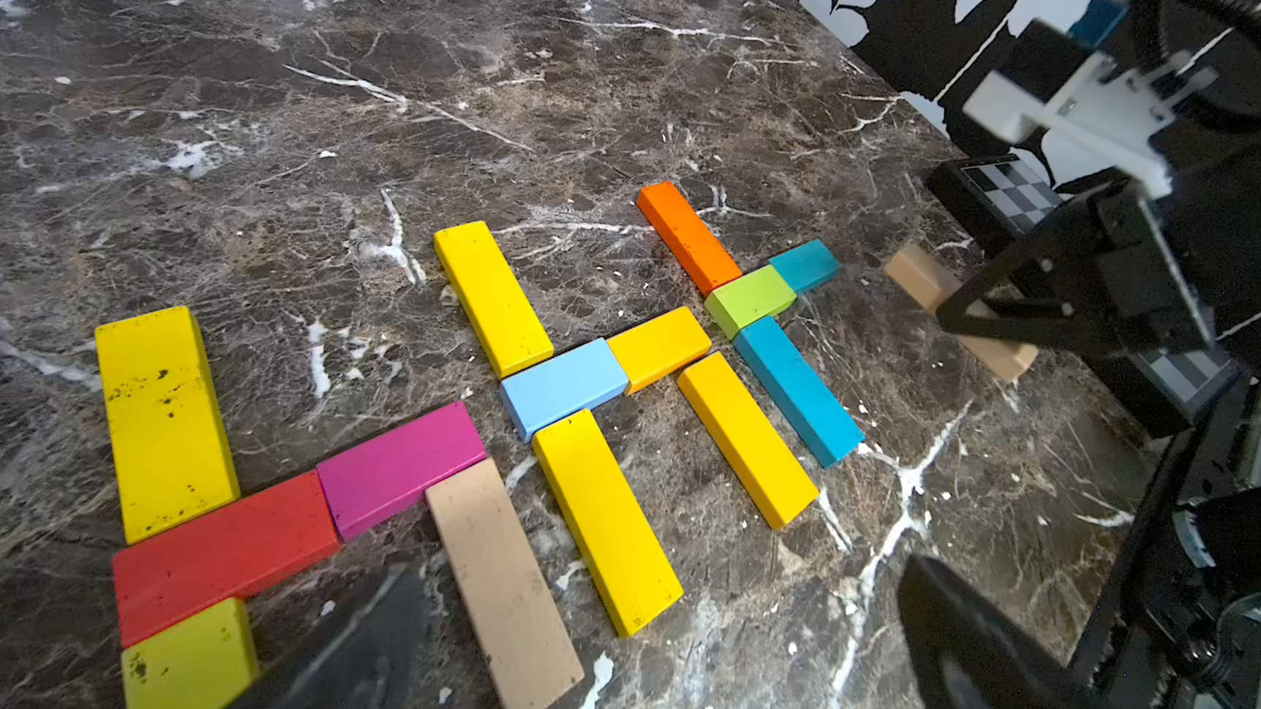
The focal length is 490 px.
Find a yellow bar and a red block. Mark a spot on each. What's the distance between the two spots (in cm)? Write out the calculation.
Yellow bar: pixel (177, 481), depth ≈ 18.1 cm
Red block: pixel (235, 550), depth ≈ 17.6 cm
Offset across the image ≈ 3.4 cm
Depth offset = 18.1 − 17.6 = 0.5 cm
Total distance = √(offset across the image² + depth offset²) = √(3.4² + 0.5²) = 3.4 cm
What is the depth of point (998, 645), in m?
0.070
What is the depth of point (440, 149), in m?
0.334
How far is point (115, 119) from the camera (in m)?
0.270
